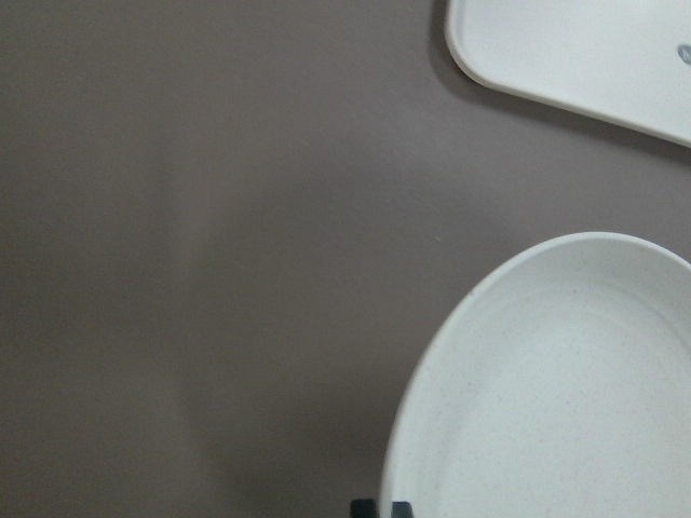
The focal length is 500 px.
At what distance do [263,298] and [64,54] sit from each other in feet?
0.483

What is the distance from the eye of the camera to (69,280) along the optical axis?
221mm

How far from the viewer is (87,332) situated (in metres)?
0.220

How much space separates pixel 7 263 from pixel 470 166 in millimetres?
236

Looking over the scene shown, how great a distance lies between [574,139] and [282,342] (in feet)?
0.726

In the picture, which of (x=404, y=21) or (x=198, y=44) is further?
(x=404, y=21)

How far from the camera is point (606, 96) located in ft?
1.064

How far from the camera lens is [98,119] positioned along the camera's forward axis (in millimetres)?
234

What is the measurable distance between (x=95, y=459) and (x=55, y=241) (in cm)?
9.6

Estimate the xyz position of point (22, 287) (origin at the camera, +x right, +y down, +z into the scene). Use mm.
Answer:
(-139, 11, 215)

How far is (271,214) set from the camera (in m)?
0.252

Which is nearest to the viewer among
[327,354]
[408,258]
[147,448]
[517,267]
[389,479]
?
[389,479]

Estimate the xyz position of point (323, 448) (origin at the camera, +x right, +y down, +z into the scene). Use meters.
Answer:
(-0.011, 0.090, 0.243)

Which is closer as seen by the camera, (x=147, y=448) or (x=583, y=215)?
(x=147, y=448)

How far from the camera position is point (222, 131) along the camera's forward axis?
0.821 feet

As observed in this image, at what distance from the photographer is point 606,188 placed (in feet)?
1.041

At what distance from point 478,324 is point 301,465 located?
0.116 m

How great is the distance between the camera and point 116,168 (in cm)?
23.3

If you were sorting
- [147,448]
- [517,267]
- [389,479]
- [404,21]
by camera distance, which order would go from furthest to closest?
[404,21] → [147,448] → [517,267] → [389,479]

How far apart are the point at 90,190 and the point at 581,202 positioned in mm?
274

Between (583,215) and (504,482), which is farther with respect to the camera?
(583,215)

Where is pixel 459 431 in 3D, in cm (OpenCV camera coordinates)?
(4.1, 6.1, 18.0)

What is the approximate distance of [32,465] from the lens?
0.678 feet
